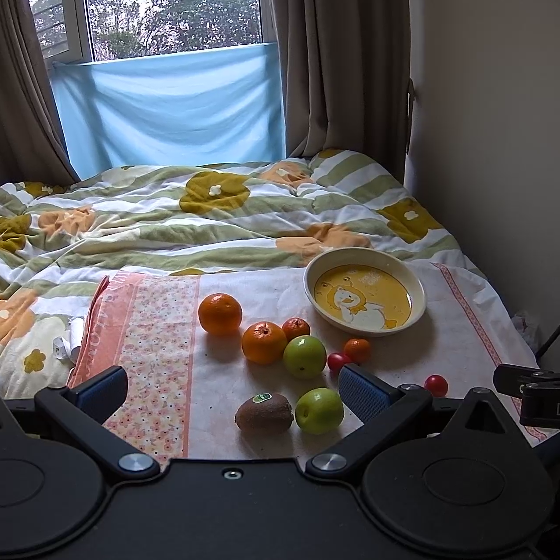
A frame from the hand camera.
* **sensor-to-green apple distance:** 320 mm
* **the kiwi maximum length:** 62 mm
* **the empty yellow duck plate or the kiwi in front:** the kiwi
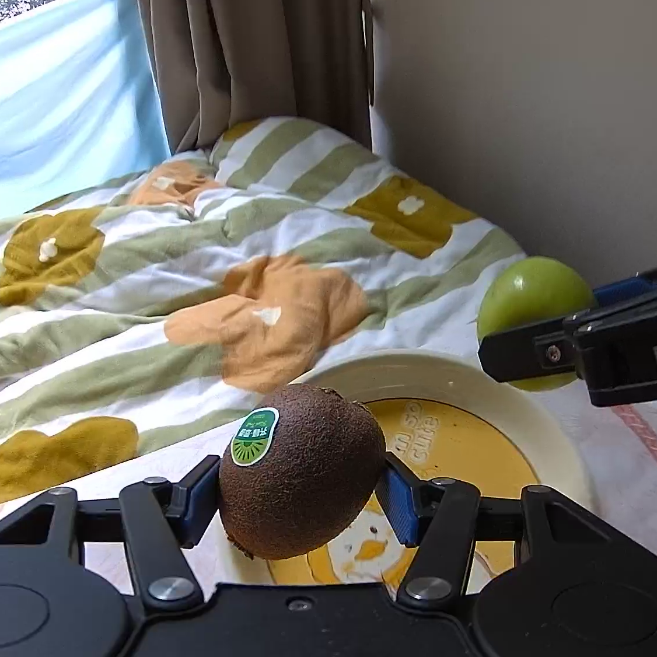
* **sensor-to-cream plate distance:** 263 mm
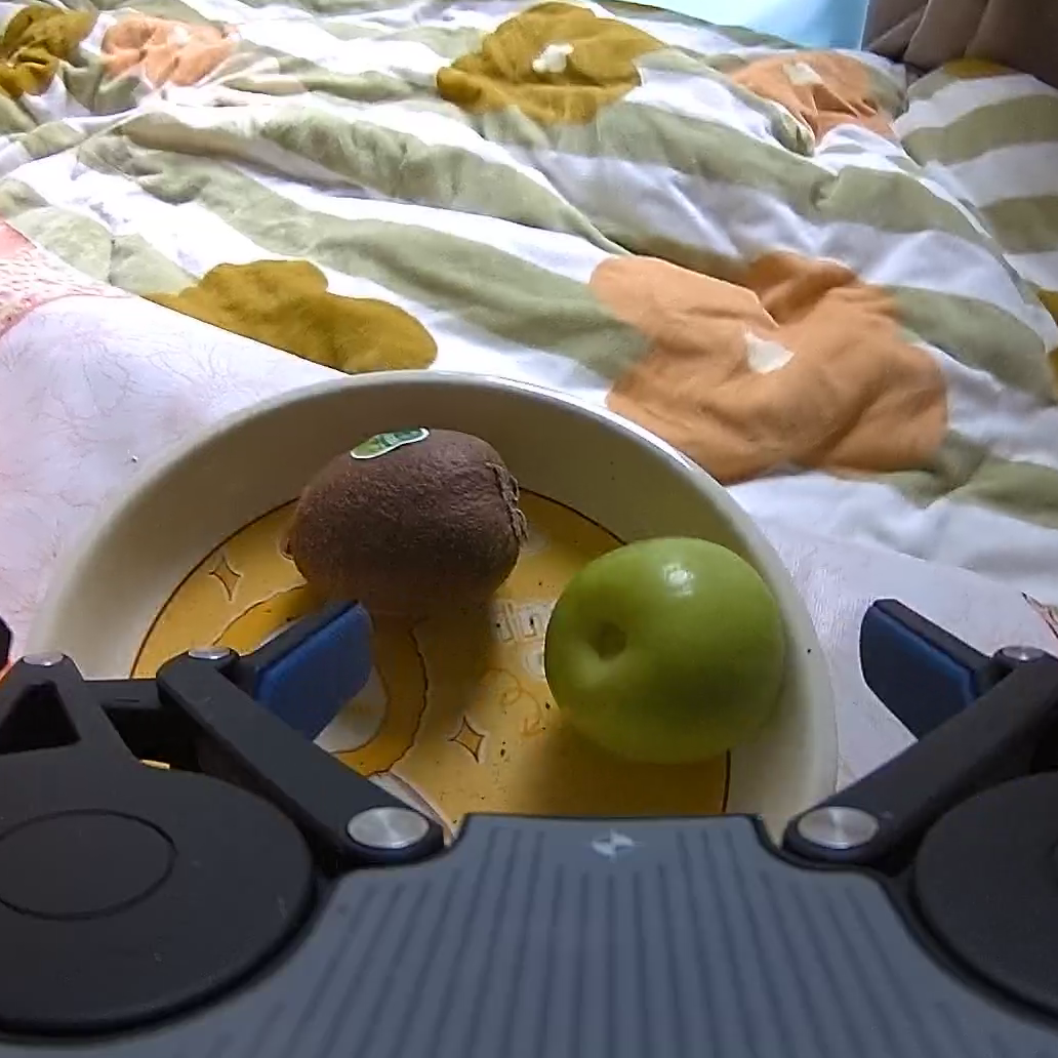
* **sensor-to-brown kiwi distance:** 180 mm
